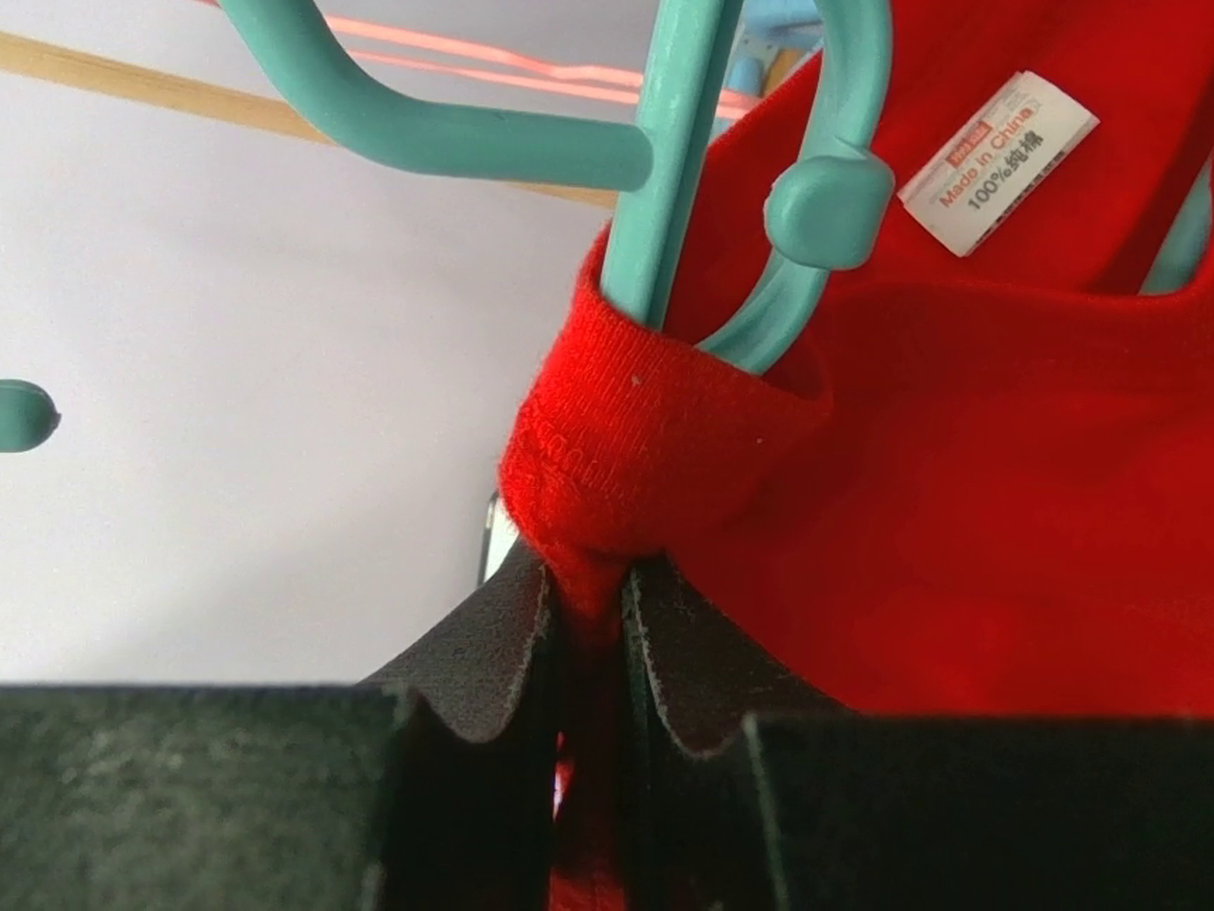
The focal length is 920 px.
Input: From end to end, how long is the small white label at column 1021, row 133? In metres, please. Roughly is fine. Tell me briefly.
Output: Looks like 0.03 metres.
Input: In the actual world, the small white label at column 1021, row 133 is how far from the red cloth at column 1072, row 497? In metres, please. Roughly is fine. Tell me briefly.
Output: I get 0.06 metres.
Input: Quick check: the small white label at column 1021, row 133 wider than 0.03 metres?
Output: No
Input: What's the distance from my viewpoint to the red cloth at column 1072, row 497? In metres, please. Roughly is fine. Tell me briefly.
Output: 0.16 metres from the camera.
